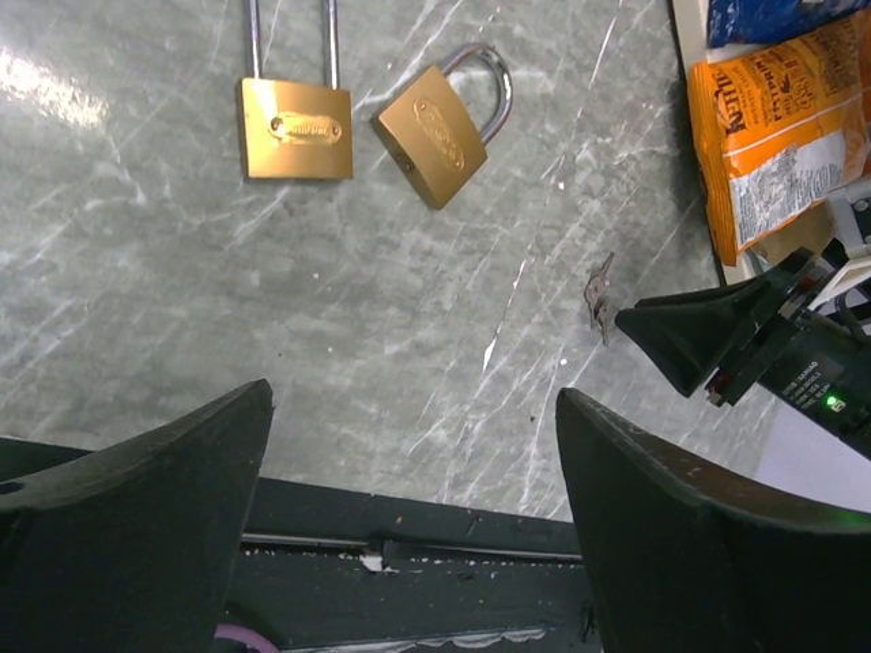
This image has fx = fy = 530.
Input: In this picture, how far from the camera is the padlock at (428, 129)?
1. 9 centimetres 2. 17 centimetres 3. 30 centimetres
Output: 3. 30 centimetres
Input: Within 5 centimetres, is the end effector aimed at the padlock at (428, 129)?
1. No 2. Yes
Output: 2. Yes
